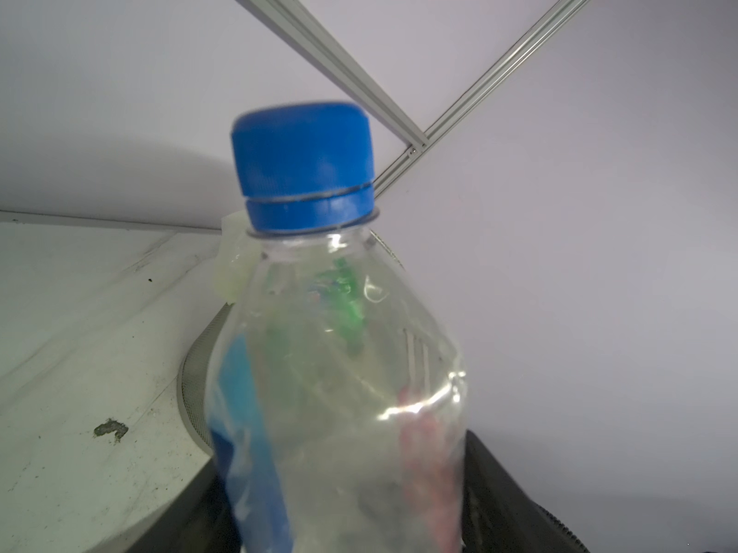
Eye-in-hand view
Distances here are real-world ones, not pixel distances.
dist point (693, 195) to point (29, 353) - 1015 millimeters
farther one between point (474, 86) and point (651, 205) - point (474, 86)
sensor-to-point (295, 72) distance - 435 millimeters
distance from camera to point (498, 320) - 760 millimeters
